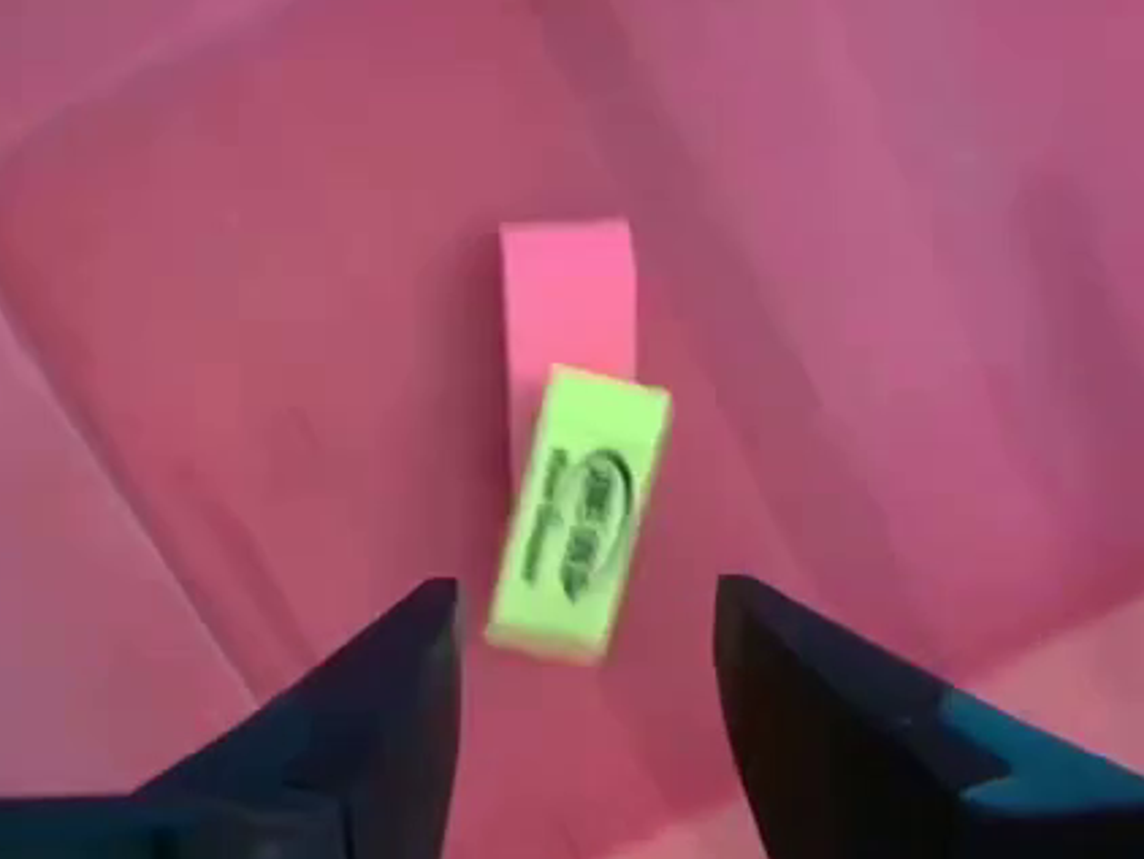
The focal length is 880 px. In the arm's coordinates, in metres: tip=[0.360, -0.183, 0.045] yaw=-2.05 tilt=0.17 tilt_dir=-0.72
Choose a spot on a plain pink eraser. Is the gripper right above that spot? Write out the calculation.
Plain pink eraser: pixel (567, 296)
Spot straight below the gripper: (570, 539)
Error right in the picture ≈ 0.000 m
Error up in the picture ≈ 0.038 m
Picture right, in the arm's axes = (cos(yaw), sin(yaw)) = (cos(-2.05), sin(-2.05)) = (-0.461, -0.887)
Picture up, in the arm's axes = (-sin(yaw), cos(yaw)) = (0.887, -0.461)
Move = error right × picture right + error up × picture up = 0.000 × (-0.461, -0.887) + 0.038 × (0.887, -0.461) = (0.034, -0.018) m
New position = tip + move = (0.360, -0.183) + (0.034, -0.018) = (0.394, -0.201) m
Distance to move = √(0.034² + (-0.018)²) = 0.038 m
Lined up (within 0.02 m)? 0.038 ≥ 0.02, so no
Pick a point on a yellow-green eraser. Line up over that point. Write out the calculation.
Yellow-green eraser: pixel (581, 516)
Spot straight below the gripper: (570, 539)
Error right in the picture ≈ 0.002 m
Error up in the picture ≈ 0.003 m
Picture right, in the arm's axes = (cos(yaw), sin(yaw)) = (cos(-2.05), sin(-2.05)) = (-0.461, -0.887)
Picture up, in the arm's axes = (-sin(yaw), cos(yaw)) = (0.887, -0.461)
Move = error right × picture right + error up × picture up = 0.002 × (-0.461, -0.887) + 0.003 × (0.887, -0.461) = (0.002, -0.003) m
New position = tip + move = (0.360, -0.183) + (0.002, -0.003) = (0.362, -0.186) m
Distance to move = √(0.002² + (-0.003)²) = 0.004 m
Already lined up (within 0.02 m)? 0.004 < 0.02, so yes
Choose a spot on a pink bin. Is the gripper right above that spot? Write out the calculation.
Pink bin: pixel (174, 380)
Spot straight below the gripper: (570, 539)
Error right in the picture ≈ -0.067 m
Error up in the picture ≈ 0.024 m
Picture right, in the arm's axes = (cos(yaw), sin(yaw)) = (cos(-2.05), sin(-2.05)) = (-0.461, -0.887)
Picture up, in the arm's axes = (-sin(yaw), cos(yaw)) = (0.887, -0.461)
Move = error right × picture right + error up × picture up = -0.067 × (-0.461, -0.887) + 0.024 × (0.887, -0.461) = (0.052, 0.048) m
New position = tip + move = (0.360, -0.183) + (0.052, 0.048) = (0.412, -0.135) m
Distance to move = √(0.052² + 0.048²) = 0.071 m
Lined up (within 0.02 m)? 0.071 ≥ 0.02, so no
